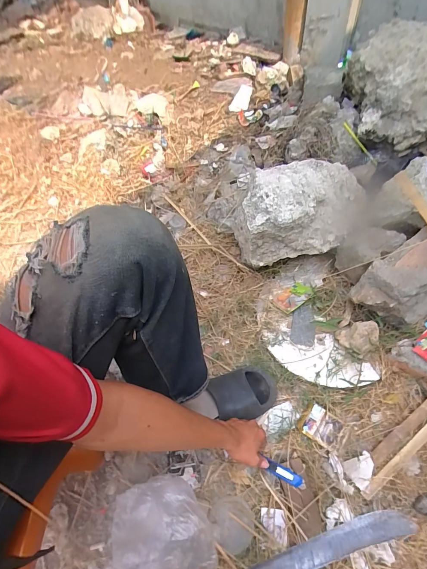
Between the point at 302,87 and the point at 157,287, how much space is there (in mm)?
1216

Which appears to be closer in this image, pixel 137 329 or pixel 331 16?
pixel 137 329

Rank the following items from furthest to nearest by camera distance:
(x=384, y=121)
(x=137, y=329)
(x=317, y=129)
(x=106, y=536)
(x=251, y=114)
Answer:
(x=251, y=114) > (x=317, y=129) > (x=384, y=121) > (x=106, y=536) > (x=137, y=329)

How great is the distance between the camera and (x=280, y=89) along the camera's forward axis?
1.255 m

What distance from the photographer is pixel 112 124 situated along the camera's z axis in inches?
49.09

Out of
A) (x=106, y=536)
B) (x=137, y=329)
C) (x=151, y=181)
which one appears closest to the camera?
(x=137, y=329)

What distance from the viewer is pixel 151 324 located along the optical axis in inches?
14.88

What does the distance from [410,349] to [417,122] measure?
61.2 centimetres

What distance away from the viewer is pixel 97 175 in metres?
1.118

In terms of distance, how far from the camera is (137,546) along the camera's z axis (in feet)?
1.638

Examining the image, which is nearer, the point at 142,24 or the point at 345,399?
the point at 345,399

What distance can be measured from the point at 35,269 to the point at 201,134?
3.469ft

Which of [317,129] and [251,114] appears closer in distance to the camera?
[317,129]

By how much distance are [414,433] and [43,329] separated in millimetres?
708

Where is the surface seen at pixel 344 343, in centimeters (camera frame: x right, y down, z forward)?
(32.0, 14.7, 69.8)

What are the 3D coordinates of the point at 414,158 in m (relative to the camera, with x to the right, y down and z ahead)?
(0.537, -0.330, 0.799)

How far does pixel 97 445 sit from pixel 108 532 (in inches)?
15.78

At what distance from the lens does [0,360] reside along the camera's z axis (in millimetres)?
261

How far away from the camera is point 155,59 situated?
152.6cm

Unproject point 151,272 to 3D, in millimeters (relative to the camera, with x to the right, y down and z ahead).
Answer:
(-66, -10, 337)

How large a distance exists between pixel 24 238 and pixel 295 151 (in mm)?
888

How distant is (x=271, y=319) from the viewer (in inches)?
31.14

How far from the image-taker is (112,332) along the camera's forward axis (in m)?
0.353
